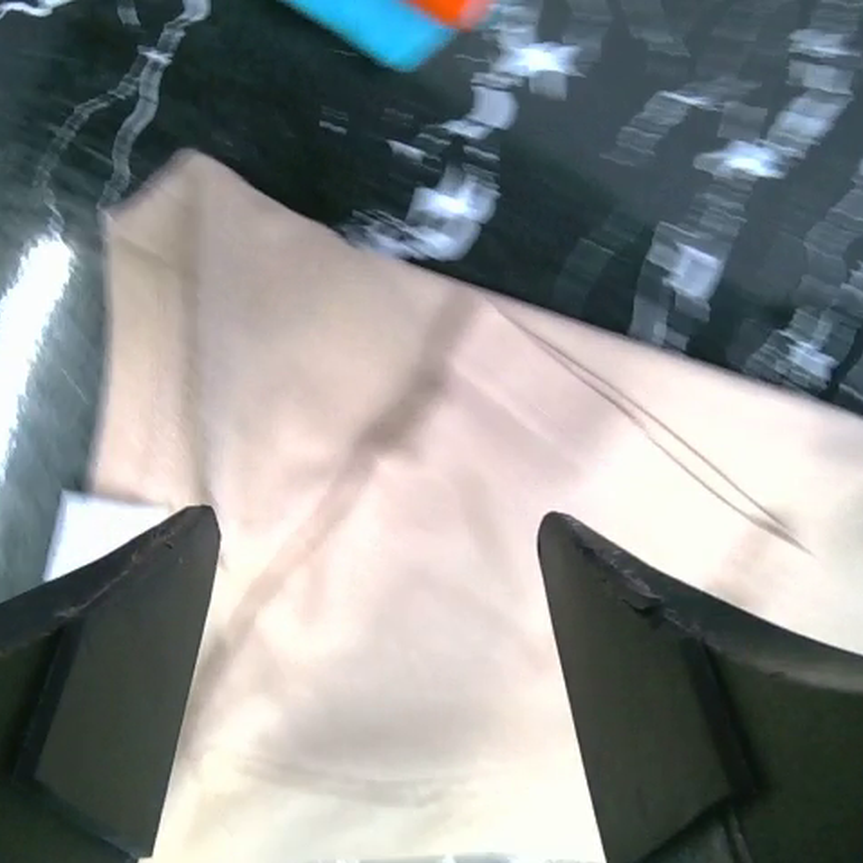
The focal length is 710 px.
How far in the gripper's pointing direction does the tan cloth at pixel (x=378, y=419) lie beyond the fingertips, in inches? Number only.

2.6

